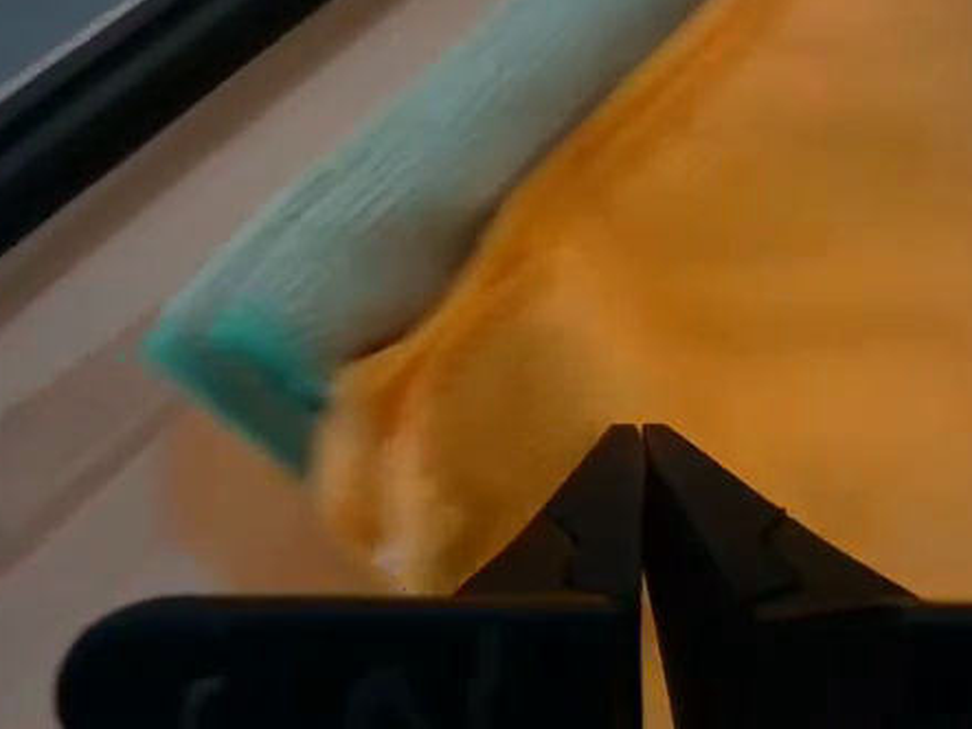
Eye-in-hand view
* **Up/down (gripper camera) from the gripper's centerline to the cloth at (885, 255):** Up.
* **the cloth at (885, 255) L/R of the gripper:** Right.
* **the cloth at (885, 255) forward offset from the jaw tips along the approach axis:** 7.8 centimetres.
